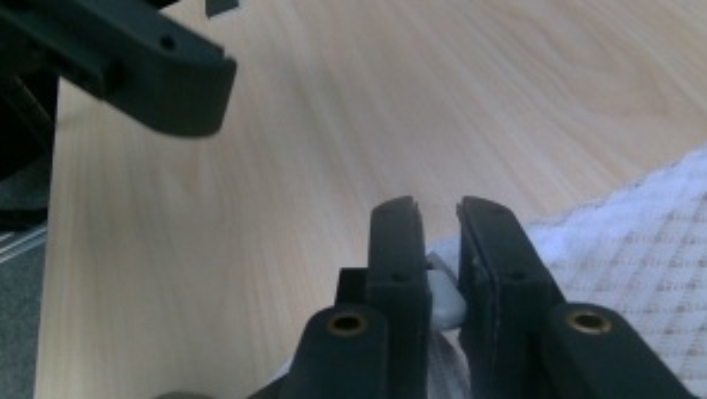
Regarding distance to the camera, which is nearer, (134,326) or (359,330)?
(359,330)

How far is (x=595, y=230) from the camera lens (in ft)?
0.538

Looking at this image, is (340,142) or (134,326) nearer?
(134,326)

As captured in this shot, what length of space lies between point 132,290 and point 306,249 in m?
0.072

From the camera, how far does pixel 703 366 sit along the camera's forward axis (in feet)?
0.379

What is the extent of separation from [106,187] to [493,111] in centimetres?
18.1

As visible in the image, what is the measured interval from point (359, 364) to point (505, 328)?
0.079ft

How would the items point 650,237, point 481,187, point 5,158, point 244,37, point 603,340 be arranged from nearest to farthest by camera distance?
point 603,340
point 650,237
point 481,187
point 244,37
point 5,158

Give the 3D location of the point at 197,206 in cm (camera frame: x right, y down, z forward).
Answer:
(-6.6, 0.3, 22.8)

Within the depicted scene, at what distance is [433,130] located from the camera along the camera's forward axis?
0.703ft

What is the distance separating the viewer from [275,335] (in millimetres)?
179

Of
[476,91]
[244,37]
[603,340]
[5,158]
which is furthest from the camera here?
[5,158]

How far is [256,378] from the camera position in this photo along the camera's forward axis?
0.172 meters

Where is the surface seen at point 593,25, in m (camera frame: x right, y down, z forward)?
(0.106, -0.077, 0.223)

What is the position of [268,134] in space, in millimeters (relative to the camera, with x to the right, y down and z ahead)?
(-38, -30, 243)

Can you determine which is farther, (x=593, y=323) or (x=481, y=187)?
(x=481, y=187)

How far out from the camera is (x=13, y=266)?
122.8 centimetres

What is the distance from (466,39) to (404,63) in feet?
0.103

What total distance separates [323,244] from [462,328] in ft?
0.364

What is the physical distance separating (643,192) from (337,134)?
0.406 feet

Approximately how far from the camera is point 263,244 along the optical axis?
205 millimetres

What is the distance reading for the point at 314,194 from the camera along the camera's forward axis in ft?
0.699

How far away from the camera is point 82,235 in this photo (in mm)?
237
